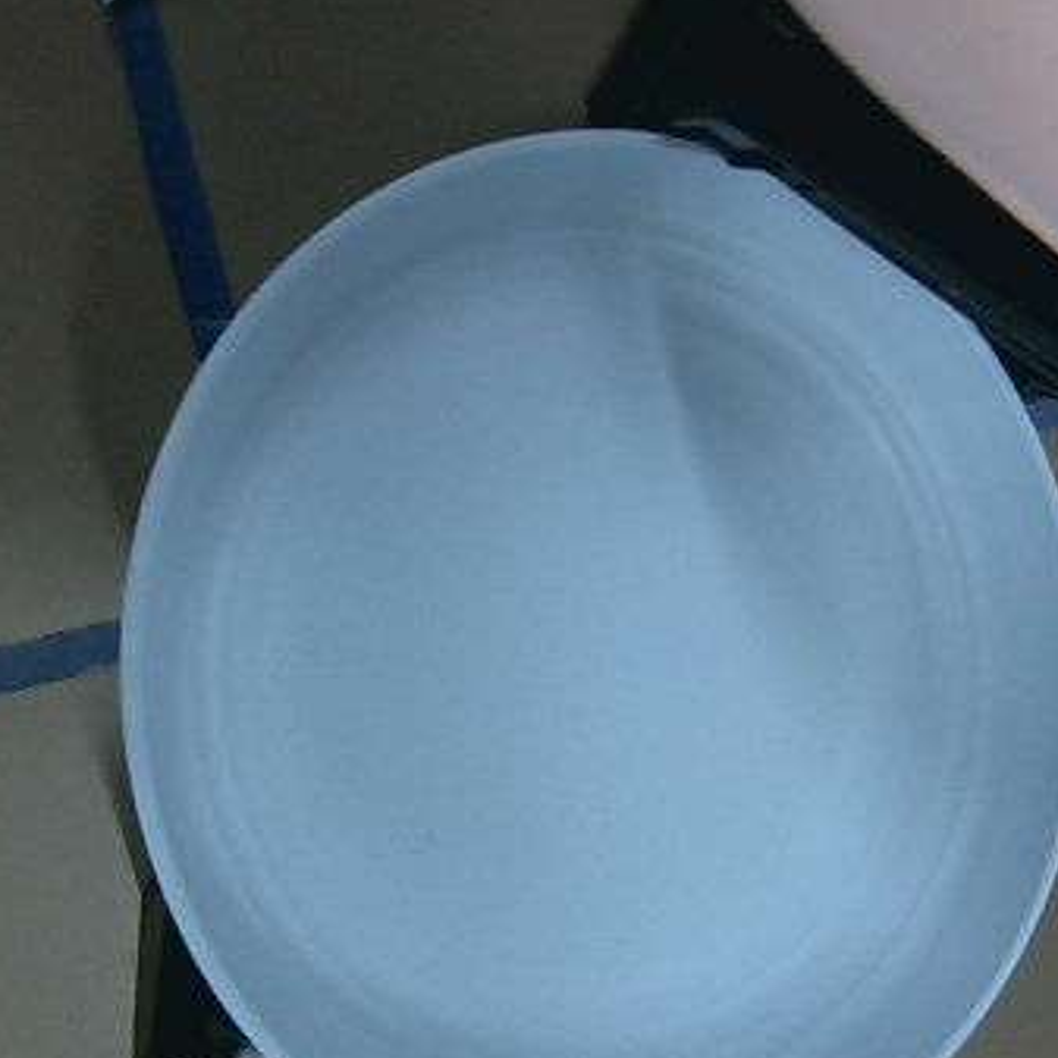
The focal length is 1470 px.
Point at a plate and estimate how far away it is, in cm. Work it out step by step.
Position in the image: (604, 673)
Edge pixels: (194, 387), (1003, 978)
Size in pixels = sqrt((1003 - 194)**2 + (978 - 387)**2) = 1002 px
Actual size ~ 20.0 cm
Depth = focal length * actual size / size in pixels = 1470 * 20.0 / 1002 = 29.3 cm
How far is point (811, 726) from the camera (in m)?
0.331
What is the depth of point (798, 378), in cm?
30.4
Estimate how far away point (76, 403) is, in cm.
30.6
